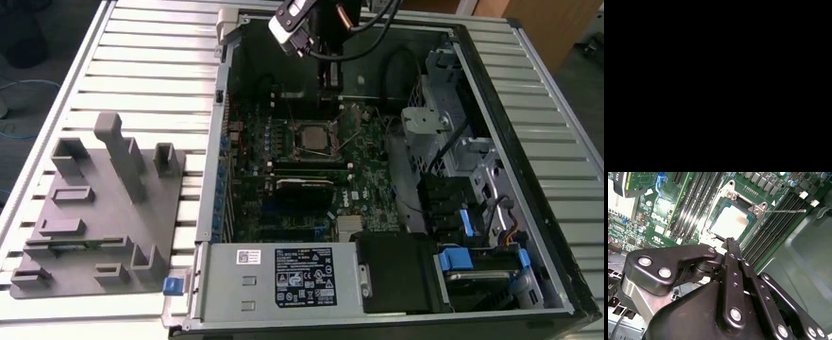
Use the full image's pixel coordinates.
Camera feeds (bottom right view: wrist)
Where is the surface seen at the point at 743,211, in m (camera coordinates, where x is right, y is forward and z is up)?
(0.035, 0.199, 0.062)

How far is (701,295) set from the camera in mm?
74

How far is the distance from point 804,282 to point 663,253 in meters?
0.16

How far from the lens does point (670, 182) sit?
189 millimetres

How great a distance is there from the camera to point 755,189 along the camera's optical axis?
18.9 centimetres

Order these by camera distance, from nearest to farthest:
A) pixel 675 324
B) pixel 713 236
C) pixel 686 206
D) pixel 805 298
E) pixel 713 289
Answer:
pixel 675 324 < pixel 713 289 < pixel 805 298 < pixel 686 206 < pixel 713 236

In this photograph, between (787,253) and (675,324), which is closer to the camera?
(675,324)

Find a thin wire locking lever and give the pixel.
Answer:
(784, 211)

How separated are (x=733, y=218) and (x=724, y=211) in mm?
17

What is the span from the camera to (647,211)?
8.26 inches

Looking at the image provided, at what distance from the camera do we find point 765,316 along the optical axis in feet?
0.24

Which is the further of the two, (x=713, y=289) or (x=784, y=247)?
(x=784, y=247)

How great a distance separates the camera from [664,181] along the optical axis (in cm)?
18.8

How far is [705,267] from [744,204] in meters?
0.13

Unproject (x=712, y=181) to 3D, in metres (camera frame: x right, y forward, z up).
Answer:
(-0.010, 0.185, 0.099)

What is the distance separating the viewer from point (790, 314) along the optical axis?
9.9 centimetres

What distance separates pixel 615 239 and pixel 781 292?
0.27m

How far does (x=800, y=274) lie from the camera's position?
171 mm
